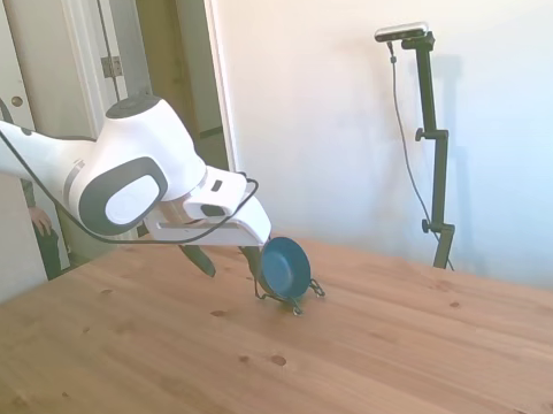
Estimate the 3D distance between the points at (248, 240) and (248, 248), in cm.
3.2
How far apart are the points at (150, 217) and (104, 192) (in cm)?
18.3
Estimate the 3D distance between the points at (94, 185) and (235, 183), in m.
0.187
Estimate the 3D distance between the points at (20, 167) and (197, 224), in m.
0.248
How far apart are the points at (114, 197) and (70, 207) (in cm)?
6.5
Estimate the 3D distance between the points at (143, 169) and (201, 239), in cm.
19.3
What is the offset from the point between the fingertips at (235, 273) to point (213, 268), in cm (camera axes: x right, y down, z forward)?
-3.8, -0.4, 1.5
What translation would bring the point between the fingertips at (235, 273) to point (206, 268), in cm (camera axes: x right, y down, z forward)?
-4.8, -0.8, -0.2
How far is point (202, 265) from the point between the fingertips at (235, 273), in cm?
5.6
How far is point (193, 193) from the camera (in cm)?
60.6
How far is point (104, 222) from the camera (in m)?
0.526
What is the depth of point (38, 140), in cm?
57.6
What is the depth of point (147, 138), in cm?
54.6
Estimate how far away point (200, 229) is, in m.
0.671
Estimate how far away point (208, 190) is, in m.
0.614
